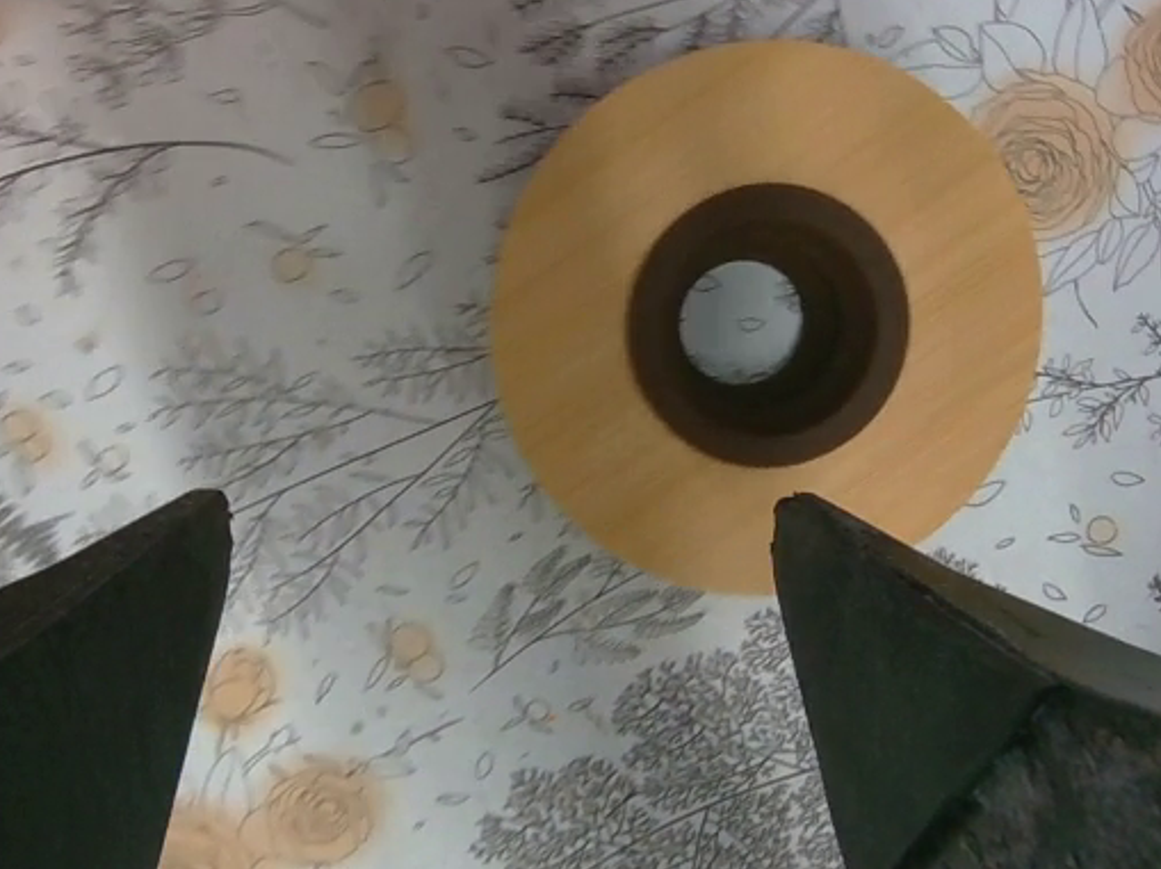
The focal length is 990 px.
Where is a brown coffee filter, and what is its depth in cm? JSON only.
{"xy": [774, 156], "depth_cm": 20.7}
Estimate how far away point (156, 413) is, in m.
0.239
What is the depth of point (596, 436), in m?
0.215
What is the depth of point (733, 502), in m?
0.217
